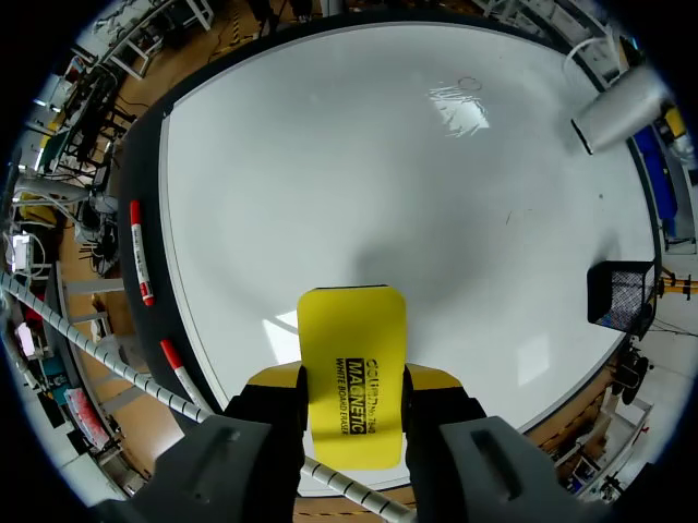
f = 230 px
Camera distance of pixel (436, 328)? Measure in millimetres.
182 millimetres.
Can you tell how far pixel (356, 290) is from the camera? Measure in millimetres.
95 millimetres.
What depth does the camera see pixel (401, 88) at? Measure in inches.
7.2 inches.
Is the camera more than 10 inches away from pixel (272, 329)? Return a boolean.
False
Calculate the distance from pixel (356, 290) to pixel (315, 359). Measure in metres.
0.035 metres.
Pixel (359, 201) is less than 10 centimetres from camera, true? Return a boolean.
False
